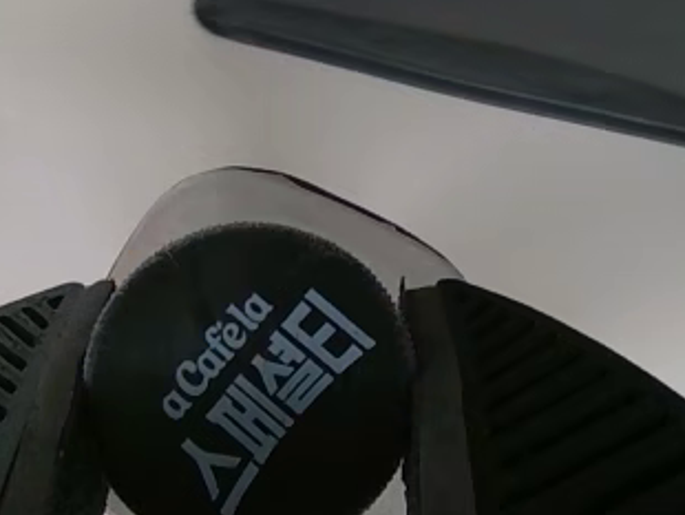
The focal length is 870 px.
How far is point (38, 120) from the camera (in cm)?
34.3
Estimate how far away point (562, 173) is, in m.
0.347
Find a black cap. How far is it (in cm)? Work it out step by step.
Position in the image: (250, 354)
Opposite edges: (89, 391), (407, 391)
Span in the image = 407 - 89 = 318 px
Actual span: about 3.5 cm
Depth = focal length * actual span / span in the image = 870 * 3.5 / 318 = 9.6 cm
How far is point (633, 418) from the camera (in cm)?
8.6
